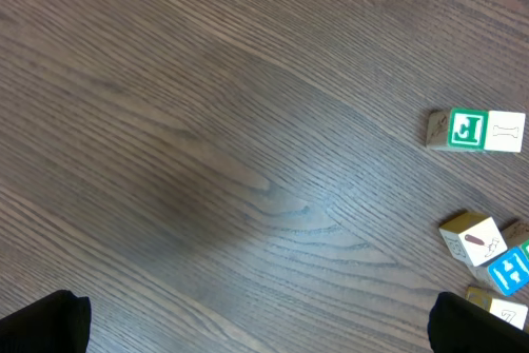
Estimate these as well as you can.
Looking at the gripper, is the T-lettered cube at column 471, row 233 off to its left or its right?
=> right
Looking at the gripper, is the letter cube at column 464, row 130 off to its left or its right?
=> right
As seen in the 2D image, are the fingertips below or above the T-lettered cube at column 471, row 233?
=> below
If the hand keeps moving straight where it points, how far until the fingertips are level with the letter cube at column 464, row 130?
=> 18.7 centimetres
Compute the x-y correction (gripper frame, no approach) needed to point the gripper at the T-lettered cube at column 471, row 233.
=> 17.9 centimetres right, 7.7 centimetres down
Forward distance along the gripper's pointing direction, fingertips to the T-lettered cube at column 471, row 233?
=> 15.7 centimetres
